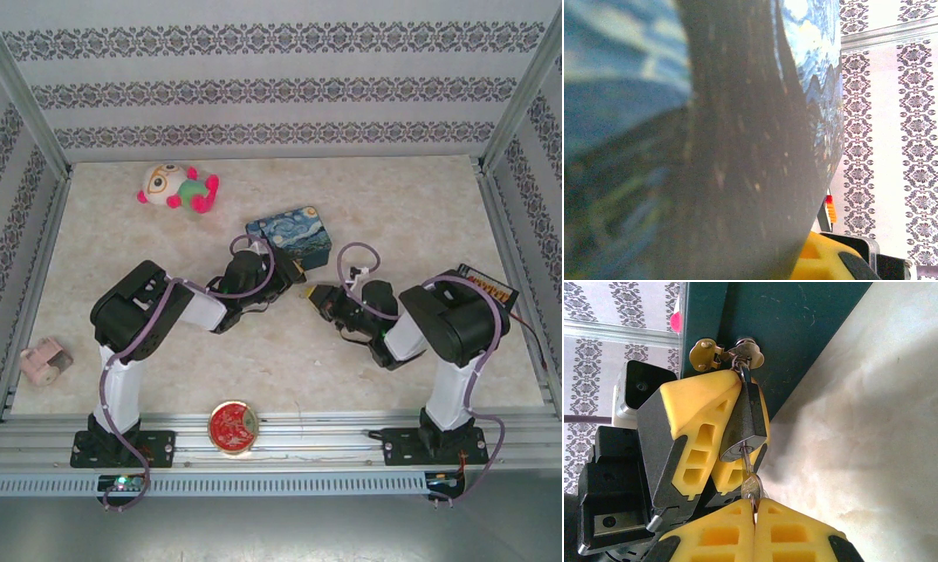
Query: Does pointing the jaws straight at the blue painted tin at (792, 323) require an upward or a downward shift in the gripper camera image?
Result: up
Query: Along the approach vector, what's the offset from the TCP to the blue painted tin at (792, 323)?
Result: 5 cm
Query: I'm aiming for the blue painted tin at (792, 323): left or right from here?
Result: right
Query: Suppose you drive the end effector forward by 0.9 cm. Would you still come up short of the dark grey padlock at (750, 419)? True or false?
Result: true
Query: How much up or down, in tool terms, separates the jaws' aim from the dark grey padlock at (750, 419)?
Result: up: 3 cm
